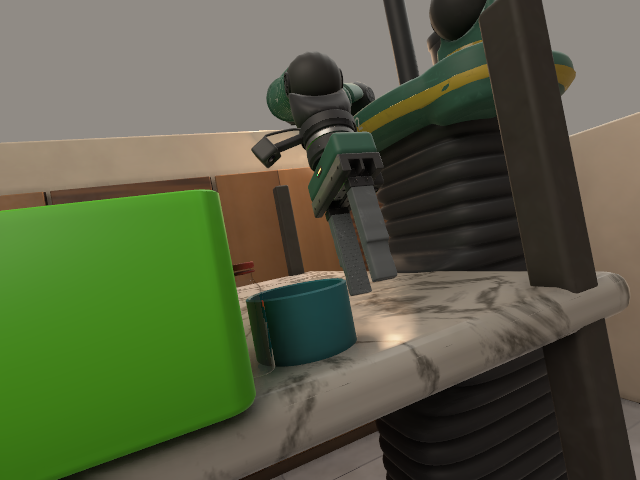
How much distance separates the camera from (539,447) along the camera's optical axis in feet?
2.398

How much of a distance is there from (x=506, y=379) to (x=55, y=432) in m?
0.735

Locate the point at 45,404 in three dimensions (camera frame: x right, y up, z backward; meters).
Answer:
(-0.138, -0.082, -0.174)

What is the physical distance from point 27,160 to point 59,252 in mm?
1495

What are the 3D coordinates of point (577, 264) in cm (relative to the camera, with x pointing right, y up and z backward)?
(27.2, -2.6, -36.8)

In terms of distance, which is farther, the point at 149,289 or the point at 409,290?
the point at 409,290

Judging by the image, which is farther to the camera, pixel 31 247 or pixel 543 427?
pixel 543 427

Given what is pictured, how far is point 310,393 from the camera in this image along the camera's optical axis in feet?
0.802

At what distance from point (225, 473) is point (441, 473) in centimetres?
59.9

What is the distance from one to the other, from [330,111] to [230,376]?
0.980ft

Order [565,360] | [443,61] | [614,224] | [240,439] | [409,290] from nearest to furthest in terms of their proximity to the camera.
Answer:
[240,439] → [565,360] → [409,290] → [443,61] → [614,224]

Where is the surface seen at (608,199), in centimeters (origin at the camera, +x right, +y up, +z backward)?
(126.8, 17.8, -152.9)

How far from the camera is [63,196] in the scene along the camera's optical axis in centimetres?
131.0

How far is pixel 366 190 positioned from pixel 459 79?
0.354 m

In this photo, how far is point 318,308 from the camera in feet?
0.942

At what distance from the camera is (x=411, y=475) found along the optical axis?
687mm

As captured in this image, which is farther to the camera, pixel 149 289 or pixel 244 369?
pixel 244 369

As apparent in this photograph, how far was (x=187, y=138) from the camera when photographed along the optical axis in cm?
151.8

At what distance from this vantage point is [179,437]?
0.697 ft

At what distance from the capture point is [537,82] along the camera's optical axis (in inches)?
14.47

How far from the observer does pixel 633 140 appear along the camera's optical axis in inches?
55.71

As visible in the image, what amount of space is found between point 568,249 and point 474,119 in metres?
0.394

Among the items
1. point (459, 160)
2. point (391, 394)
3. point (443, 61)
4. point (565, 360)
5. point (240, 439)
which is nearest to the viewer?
point (240, 439)
